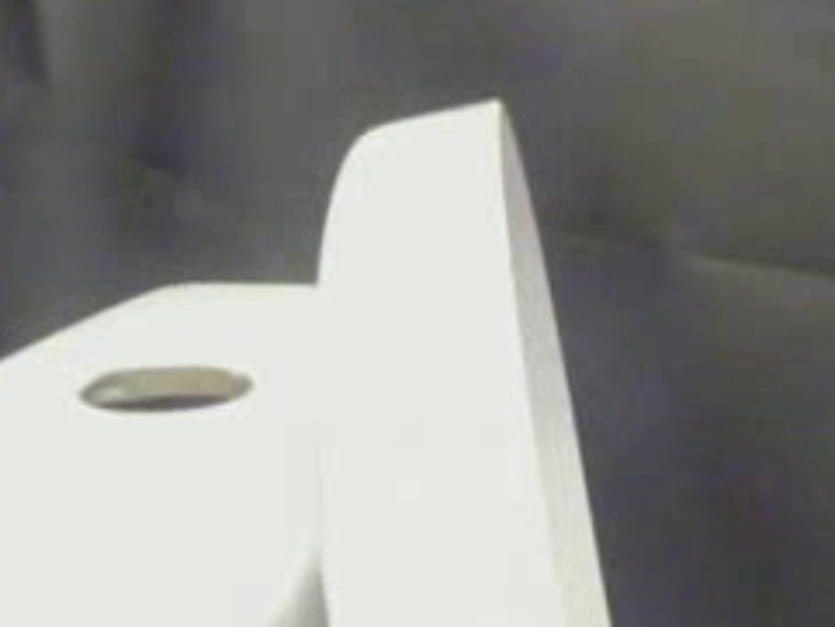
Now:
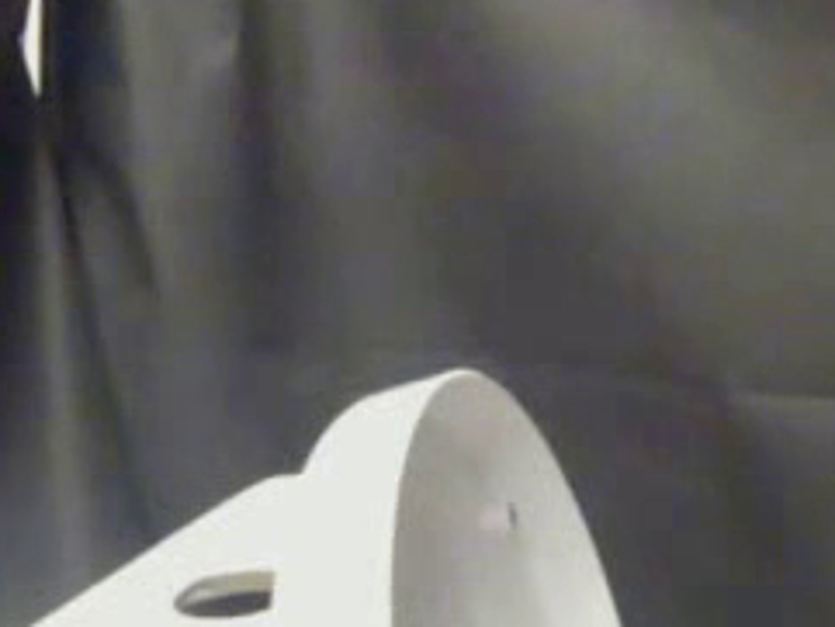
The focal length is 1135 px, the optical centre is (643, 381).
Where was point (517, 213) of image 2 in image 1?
[452, 37]
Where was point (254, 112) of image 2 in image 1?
out of view
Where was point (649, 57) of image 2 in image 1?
out of view
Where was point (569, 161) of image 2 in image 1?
out of view
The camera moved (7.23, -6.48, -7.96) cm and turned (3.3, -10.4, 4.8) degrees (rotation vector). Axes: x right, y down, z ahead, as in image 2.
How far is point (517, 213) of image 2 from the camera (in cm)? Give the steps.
Same point in image 1: (452, 37)
Lens distortion: too large to triangulate
Depth by eye ≈ 76.1 cm
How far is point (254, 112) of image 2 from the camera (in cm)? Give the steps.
Same point in image 1: out of view, so can't triangulate
Depth by eye ≈ 72.8 cm
